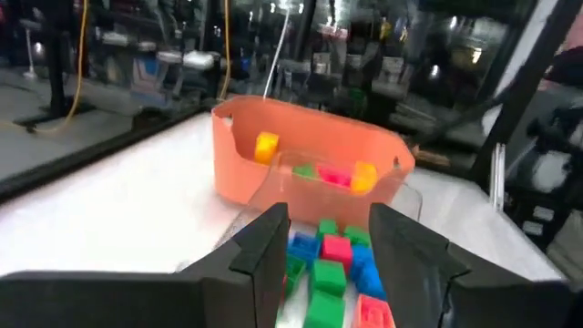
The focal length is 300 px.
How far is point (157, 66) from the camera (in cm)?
337.7
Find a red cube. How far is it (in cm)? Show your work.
Pixel: (337, 249)
Endpoints: (322, 251), (351, 257)
Size in the image = √((351 - 322)² + (257 - 251)²) = 30 px
True size ≈ 3.3 cm
Depth = focal length × true size / size in the image = 300 × 3.3 / 30 = 33.0 cm
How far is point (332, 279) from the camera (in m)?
0.284
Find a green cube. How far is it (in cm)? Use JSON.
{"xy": [359, 237], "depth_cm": 35.7}
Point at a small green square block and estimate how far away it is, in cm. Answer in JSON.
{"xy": [294, 263], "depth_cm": 31.0}
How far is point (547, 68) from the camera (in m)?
0.662
